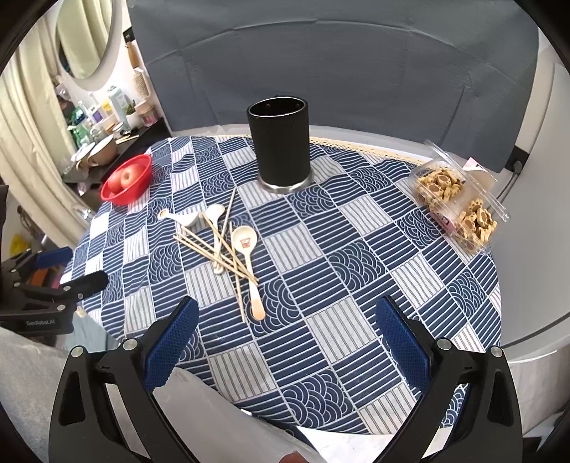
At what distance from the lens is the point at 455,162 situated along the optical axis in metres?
0.36

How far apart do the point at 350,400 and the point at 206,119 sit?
0.81 meters

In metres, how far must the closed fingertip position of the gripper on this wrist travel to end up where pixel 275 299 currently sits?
0.18

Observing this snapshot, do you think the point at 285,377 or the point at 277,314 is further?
the point at 277,314

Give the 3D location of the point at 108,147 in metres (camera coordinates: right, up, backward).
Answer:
(-0.567, 0.288, -0.492)

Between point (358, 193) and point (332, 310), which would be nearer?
point (332, 310)

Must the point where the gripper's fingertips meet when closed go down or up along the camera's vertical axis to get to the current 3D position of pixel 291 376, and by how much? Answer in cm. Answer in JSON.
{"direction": "down", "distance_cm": 14.2}

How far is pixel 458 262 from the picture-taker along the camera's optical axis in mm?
297

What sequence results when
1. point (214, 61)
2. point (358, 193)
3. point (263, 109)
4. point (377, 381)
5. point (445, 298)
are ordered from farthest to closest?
point (214, 61) → point (358, 193) → point (263, 109) → point (445, 298) → point (377, 381)

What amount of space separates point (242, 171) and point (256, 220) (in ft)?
0.51

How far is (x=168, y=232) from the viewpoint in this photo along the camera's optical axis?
15.61 inches

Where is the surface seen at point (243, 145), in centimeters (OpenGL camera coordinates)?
(-10.9, 24.5, -54.9)

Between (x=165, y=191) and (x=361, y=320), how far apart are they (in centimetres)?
50.0

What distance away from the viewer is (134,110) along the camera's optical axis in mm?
584

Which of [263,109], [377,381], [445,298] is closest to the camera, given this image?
[377,381]

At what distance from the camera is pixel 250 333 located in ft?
0.92

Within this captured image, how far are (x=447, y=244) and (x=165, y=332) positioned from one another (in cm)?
42.5

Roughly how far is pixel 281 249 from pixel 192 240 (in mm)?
168

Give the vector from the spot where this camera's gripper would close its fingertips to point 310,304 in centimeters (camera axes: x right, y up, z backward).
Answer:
(3.6, -5.9, -16.6)

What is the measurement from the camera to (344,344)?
257mm

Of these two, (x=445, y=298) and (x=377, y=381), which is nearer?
(x=377, y=381)

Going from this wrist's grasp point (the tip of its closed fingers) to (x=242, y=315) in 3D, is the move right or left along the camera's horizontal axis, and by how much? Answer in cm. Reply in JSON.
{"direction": "left", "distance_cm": 6.0}

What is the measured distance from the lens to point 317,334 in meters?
0.27

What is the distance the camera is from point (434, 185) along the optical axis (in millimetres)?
352

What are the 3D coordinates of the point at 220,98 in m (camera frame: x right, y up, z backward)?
(-0.195, 0.421, -0.552)

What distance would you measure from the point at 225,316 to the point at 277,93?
55.0cm

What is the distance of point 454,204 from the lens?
0.33 m
